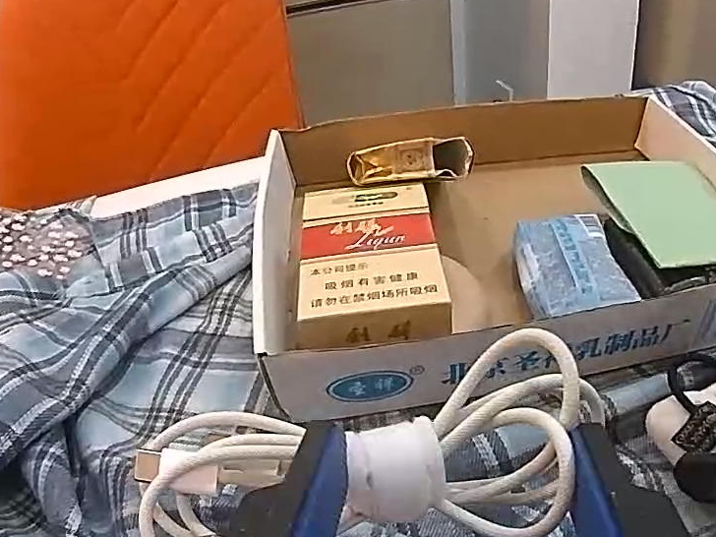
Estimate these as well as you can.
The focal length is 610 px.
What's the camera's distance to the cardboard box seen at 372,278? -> 225 millimetres
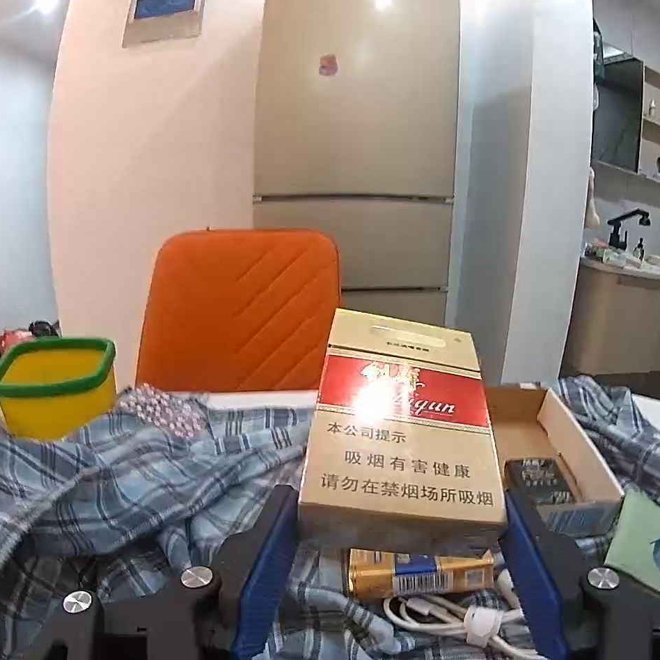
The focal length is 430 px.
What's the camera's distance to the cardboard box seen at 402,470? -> 112 millimetres
